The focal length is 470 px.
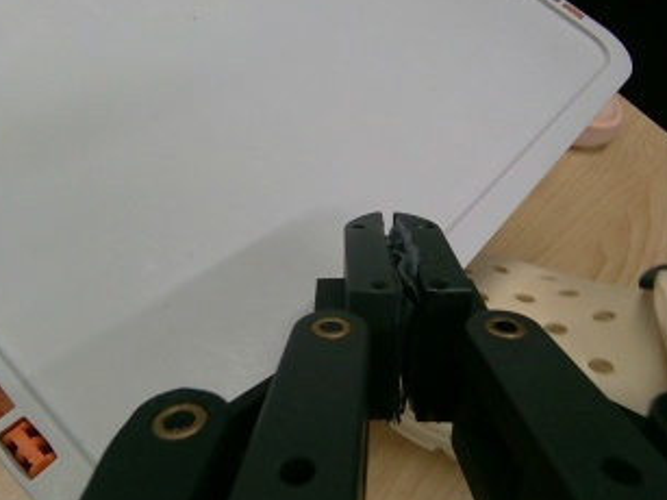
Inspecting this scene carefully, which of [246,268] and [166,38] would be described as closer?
[246,268]

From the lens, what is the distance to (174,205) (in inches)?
4.35

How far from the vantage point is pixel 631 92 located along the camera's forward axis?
2.134ft

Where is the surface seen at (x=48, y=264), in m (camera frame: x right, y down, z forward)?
(-0.058, 0.003, 0.097)

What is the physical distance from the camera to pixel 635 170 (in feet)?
1.426

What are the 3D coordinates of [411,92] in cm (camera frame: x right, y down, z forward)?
(2.5, -5.0, 14.8)

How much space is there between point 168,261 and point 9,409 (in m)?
0.039

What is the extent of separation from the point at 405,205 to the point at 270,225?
1.43 inches

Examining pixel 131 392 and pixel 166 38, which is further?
pixel 166 38

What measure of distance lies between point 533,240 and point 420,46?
0.244 m

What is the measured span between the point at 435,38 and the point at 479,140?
48 mm

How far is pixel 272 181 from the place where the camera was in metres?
0.120

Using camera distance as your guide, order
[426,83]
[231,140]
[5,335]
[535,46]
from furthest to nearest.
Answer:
[535,46] → [426,83] → [231,140] → [5,335]

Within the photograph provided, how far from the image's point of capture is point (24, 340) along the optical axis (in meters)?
0.089

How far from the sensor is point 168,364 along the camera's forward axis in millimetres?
93

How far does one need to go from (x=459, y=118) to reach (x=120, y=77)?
0.324ft

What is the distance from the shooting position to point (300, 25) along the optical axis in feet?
0.503

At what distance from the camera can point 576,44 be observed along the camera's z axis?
184 millimetres

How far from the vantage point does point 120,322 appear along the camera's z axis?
3.72 inches

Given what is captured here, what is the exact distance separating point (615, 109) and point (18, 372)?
492 millimetres

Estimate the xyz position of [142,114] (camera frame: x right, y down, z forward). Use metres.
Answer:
(-0.049, -0.035, 0.122)

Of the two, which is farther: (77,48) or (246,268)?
(77,48)

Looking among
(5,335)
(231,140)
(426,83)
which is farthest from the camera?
(426,83)
